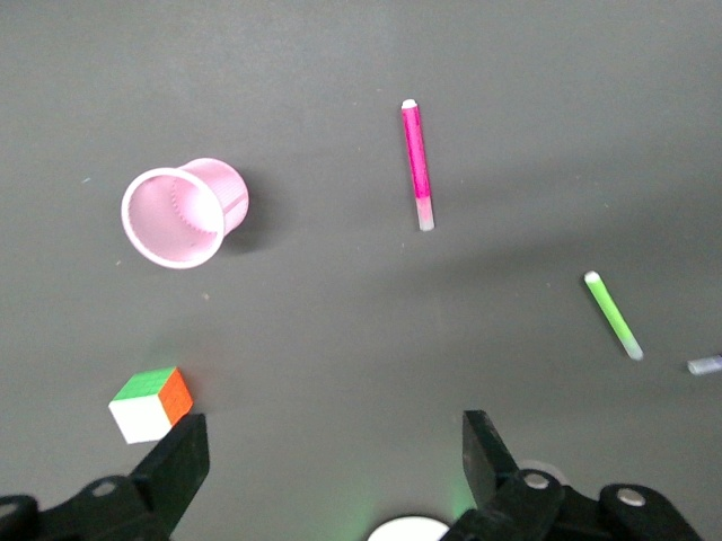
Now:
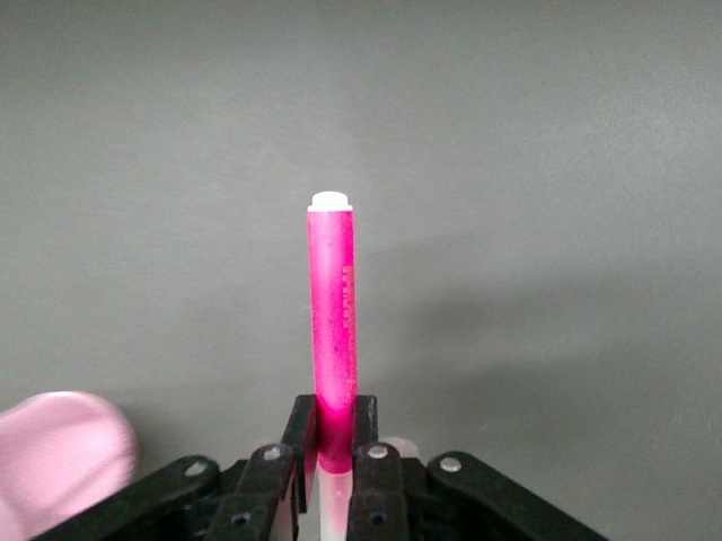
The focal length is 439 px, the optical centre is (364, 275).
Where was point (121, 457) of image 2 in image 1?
[245, 195]
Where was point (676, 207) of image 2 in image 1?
[598, 32]
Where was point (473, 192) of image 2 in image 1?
[465, 20]
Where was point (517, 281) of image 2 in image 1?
[489, 83]
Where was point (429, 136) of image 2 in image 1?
out of view
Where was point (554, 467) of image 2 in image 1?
[503, 204]
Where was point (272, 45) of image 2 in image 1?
out of view
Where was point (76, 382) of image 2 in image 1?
[212, 151]
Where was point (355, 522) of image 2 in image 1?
on the gripper
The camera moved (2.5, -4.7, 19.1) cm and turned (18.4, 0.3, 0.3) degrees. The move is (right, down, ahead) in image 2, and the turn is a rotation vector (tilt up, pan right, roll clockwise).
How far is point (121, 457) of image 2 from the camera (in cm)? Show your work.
In image 1: (245, 195)
Lens distortion: small
Corrected for the turn = (245, 195) rotated by (-18.4, -0.3, -0.3) degrees = (243, 338)
Disparity in x = 243 - 121 = 122 px
Pixels from centre = 243 - 364 = -121 px
Depth = (focal length * move right - pixels from centre * move ahead) / disparity = (439 * 2.5 - (-121) * 19.1) / 122 = (1097.5 - (-2311.1)) / 122 = 3408.6 / 122 = 27.9 cm
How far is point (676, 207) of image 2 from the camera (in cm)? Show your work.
In image 1: (598, 32)
Lens distortion: small
Corrected for the turn = (598, 32) rotated by (-18.4, -0.3, -0.3) degrees = (569, 192)
Disparity in x = 569 - 676 = -107 px
Pixels from centre = 569 - 364 = 205 px
Depth = (focal length * move right - pixels from centre * move ahead) / disparity = (439 * 2.5 - 205 * 19.1) / (-107) = (1097.5 - 3915.5) / (-107) = -2818 / (-107) = 26.3 cm
